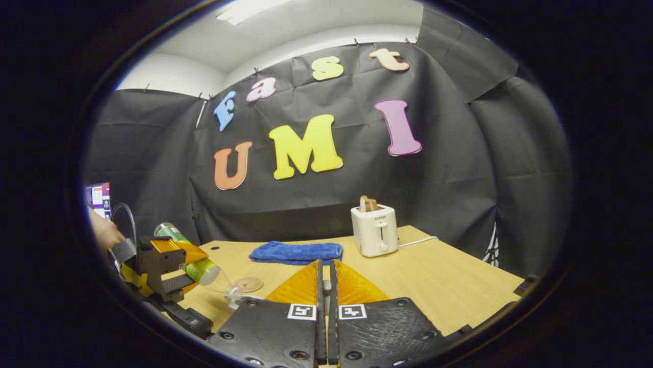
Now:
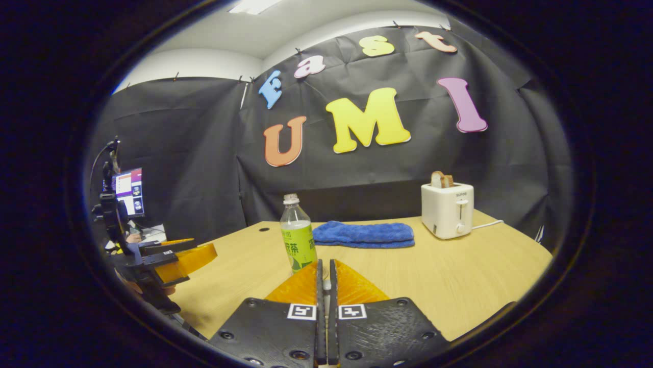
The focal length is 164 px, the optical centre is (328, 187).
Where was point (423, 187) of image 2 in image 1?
[352, 210]
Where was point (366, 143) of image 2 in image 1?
[302, 170]
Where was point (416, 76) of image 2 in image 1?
[356, 101]
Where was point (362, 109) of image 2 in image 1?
[300, 137]
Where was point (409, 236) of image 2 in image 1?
[334, 255]
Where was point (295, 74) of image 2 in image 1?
[247, 97]
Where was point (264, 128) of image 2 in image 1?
[215, 151]
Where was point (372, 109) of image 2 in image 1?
[309, 137]
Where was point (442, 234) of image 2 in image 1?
[366, 252]
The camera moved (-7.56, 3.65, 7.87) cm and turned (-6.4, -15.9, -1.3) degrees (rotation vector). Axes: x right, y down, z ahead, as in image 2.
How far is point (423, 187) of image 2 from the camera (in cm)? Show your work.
In image 1: (352, 210)
Lens distortion: too large to triangulate
Depth by eye ≈ 51.2 cm
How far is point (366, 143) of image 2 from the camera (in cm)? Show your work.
In image 1: (302, 170)
Lens distortion: too large to triangulate
Depth by eye ≈ 67.6 cm
